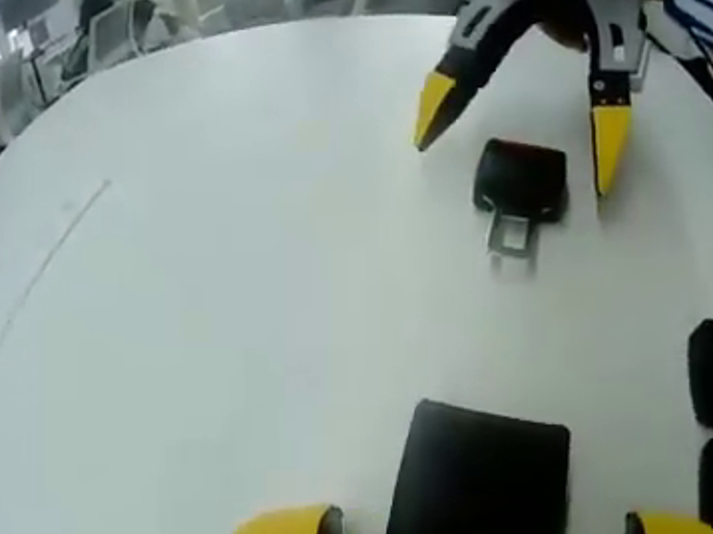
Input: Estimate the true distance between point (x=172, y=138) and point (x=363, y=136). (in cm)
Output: My estimate is 20.0 cm.
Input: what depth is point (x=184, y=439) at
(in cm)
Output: Approximately 16.3 cm.
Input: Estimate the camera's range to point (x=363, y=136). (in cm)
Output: I'd estimate 30.3 cm.
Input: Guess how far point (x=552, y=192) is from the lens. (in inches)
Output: Somewhere near 8.1 in.
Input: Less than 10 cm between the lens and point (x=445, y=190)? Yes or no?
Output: No.
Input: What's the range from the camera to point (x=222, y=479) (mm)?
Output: Maybe 149 mm.
